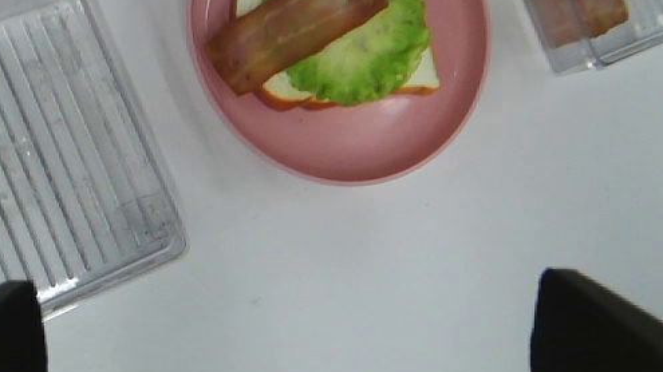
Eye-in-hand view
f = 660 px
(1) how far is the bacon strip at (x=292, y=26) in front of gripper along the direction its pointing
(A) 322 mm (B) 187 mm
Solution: A
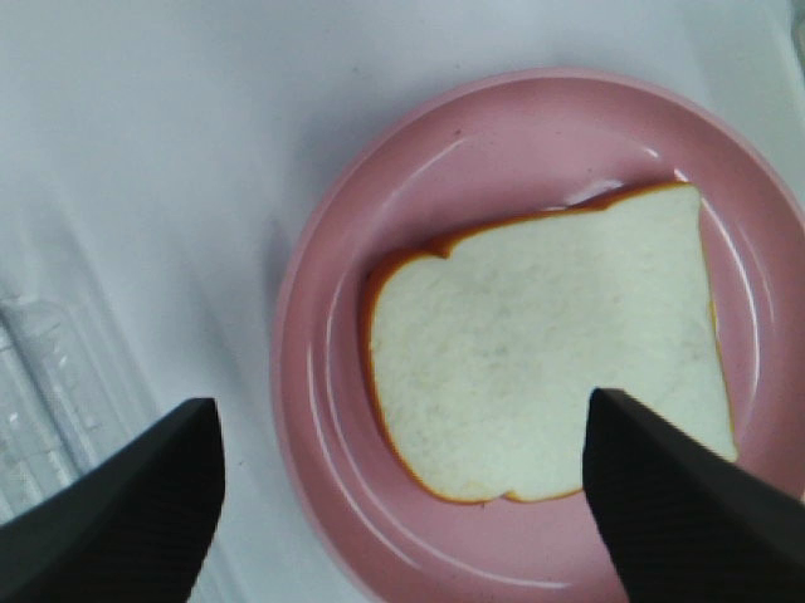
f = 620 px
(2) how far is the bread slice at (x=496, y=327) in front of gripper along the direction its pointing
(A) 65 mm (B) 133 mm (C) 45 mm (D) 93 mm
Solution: D
